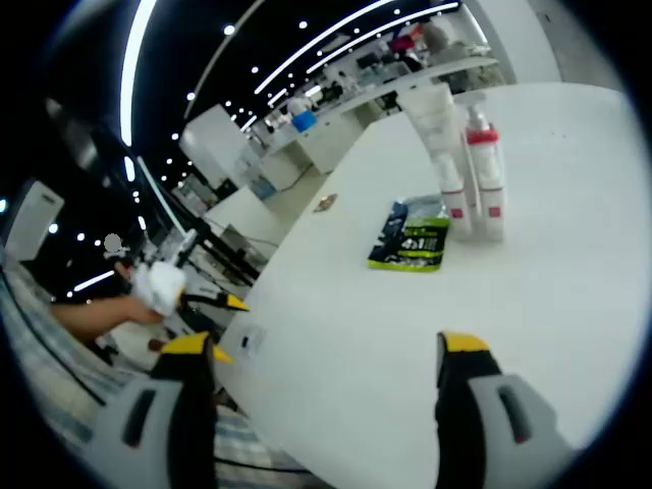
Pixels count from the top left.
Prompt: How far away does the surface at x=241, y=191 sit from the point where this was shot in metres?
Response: about 1.9m

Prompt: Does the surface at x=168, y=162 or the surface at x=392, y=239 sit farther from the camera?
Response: the surface at x=168, y=162

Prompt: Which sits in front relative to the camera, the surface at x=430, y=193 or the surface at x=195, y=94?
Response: the surface at x=430, y=193

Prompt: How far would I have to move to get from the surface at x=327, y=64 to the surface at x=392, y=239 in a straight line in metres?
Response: about 5.7m

